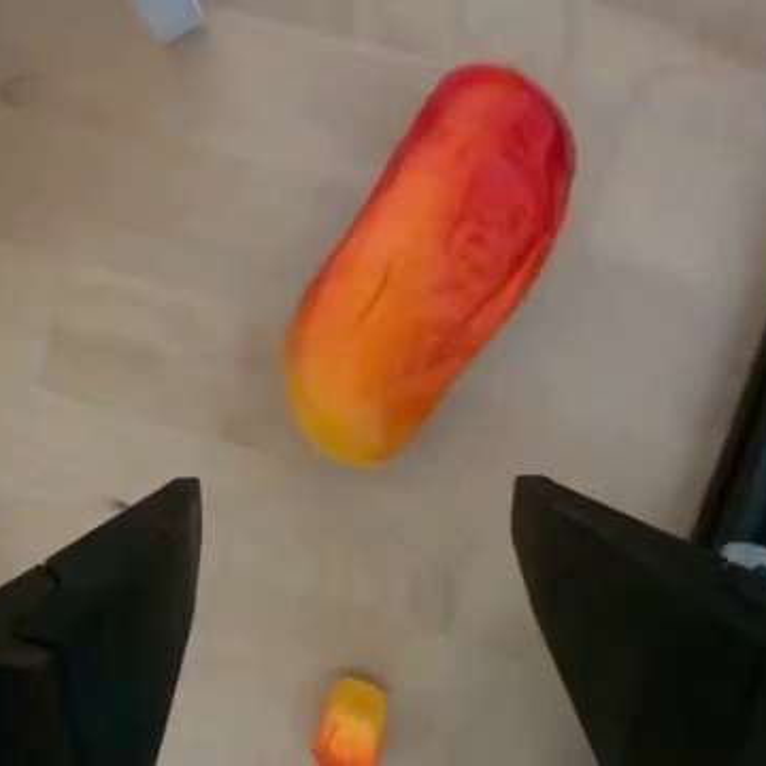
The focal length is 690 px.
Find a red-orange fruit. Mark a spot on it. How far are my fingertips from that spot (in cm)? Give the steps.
Where the fingertips would meet: at (354, 501), depth ≈ 10.9 cm
Red-orange fruit: at (430, 260), depth ≈ 18.3 cm
Forward = object depth − fingertip depth = 18.3 − 10.9 = 7.4 cm
Right of the fingertips ≈ 2.8 cm
Down from the fingertips ≈ -5.2 cm
Total distance = √(forward² + right² + down²) = √(7.4² + 2.8² + (-5.2)²) = 9.5 cm
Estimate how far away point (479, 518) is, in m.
0.24
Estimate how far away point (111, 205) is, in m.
0.24
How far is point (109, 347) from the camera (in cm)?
24.8
